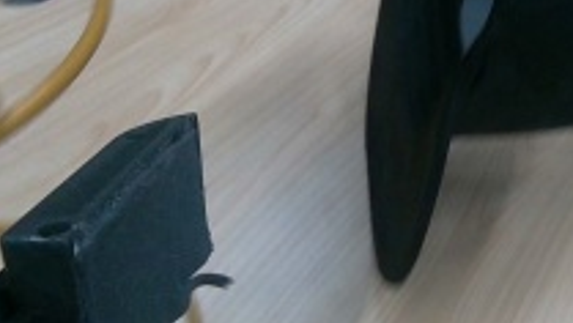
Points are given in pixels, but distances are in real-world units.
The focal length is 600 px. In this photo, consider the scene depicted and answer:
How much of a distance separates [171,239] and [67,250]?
0.074 ft

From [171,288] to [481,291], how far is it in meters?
0.244

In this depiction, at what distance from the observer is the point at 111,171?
8.3cm

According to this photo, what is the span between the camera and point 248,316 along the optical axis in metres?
0.294

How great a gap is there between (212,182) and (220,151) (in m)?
0.024

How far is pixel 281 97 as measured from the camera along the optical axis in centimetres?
40.5

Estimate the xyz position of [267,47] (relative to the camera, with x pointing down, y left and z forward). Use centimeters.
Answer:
(-8.4, 1.3, 44.4)

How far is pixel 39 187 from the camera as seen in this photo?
35.2 centimetres

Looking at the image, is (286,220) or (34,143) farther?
(34,143)

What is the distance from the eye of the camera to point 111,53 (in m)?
0.437

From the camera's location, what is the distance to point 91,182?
8.1 centimetres

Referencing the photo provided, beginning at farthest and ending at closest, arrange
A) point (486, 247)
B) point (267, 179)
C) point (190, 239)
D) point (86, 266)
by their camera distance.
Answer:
1. point (267, 179)
2. point (486, 247)
3. point (190, 239)
4. point (86, 266)

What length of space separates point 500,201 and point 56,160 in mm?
259

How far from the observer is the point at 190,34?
455mm

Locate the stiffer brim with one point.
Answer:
(409,119)

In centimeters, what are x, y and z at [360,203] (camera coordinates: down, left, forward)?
(2.4, -4.3, 34.1)

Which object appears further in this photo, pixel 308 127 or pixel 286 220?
pixel 308 127

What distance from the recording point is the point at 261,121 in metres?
0.389
